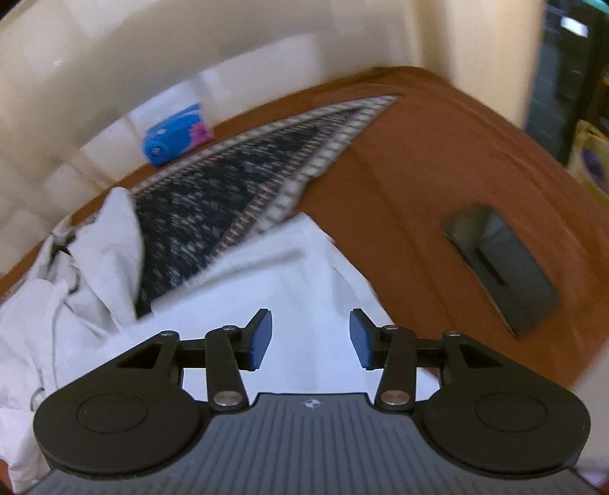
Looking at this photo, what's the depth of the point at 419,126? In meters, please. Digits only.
0.368
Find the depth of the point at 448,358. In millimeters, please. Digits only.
74
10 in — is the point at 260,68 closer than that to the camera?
No.
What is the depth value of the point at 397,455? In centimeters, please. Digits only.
4.1
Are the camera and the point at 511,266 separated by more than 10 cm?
Yes.
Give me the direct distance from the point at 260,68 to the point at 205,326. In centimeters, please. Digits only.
45.3
